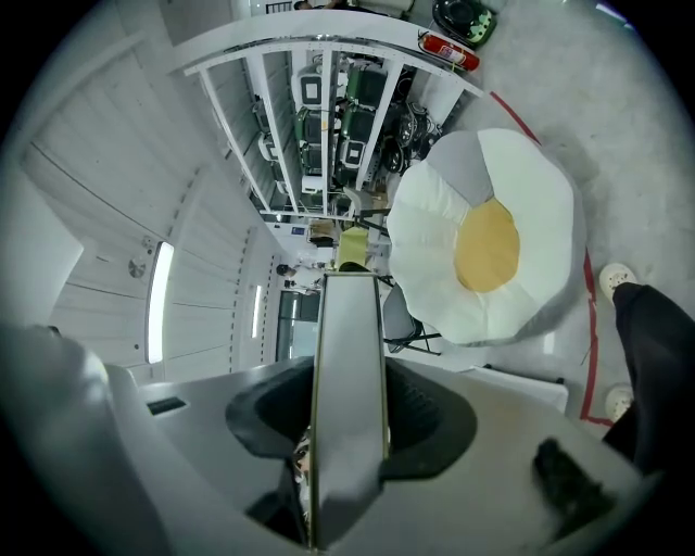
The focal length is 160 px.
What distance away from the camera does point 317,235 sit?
559.3cm

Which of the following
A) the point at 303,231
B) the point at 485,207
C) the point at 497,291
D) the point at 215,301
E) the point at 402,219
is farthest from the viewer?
the point at 303,231

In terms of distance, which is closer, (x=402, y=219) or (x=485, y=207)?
(x=485, y=207)

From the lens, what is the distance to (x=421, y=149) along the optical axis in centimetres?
94.9

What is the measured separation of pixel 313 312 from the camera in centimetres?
498.6

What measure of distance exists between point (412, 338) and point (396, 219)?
0.625 metres

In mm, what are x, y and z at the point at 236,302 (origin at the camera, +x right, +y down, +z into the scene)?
(-2550, 504, 3189)

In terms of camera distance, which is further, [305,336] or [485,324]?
[305,336]

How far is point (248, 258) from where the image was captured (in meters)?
3.421

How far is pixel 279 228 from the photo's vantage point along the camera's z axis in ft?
18.583

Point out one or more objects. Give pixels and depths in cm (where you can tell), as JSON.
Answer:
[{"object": "sofa", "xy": [490, 244], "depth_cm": 53.2}, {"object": "book", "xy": [349, 349]}]

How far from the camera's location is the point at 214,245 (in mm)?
2355

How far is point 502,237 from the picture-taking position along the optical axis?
1.567 ft

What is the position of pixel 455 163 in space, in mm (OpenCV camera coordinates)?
(432, -486, 537)

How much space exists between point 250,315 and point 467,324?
4.274 meters

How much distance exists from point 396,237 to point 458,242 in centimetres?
32.1

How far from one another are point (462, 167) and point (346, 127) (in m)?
1.092

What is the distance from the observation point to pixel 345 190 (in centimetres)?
155.3
